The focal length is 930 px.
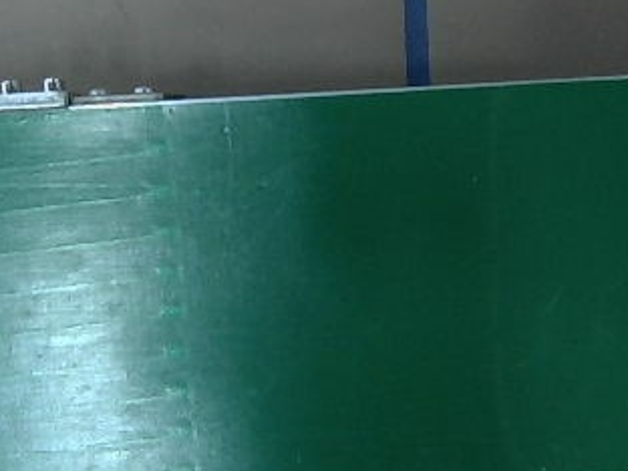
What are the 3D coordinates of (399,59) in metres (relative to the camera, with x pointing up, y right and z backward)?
(0.075, 0.036, -0.399)

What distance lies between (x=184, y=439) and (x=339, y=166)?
11.6 cm

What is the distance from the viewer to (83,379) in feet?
1.123

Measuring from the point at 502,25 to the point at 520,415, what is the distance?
166 millimetres

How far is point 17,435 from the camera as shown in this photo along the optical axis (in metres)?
0.343

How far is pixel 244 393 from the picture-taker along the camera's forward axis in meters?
0.344

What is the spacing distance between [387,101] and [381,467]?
135mm

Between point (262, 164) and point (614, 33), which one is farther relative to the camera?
point (614, 33)

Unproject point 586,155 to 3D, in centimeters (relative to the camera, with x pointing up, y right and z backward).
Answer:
(2.9, 9.9, -33.7)

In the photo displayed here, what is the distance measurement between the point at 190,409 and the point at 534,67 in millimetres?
204

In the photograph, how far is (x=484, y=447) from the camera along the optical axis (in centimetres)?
34.6

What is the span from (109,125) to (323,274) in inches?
3.65

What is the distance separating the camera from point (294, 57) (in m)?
0.397

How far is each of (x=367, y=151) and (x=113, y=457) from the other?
5.78 inches

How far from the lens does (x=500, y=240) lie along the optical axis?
340mm

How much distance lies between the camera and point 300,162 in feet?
1.100

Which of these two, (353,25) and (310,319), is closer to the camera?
(310,319)

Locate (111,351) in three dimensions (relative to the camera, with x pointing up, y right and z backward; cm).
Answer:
(-4.3, -7.4, -34.2)

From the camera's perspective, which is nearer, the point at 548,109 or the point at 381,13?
the point at 548,109

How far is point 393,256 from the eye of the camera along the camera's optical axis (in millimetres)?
340

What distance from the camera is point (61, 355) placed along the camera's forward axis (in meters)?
0.341
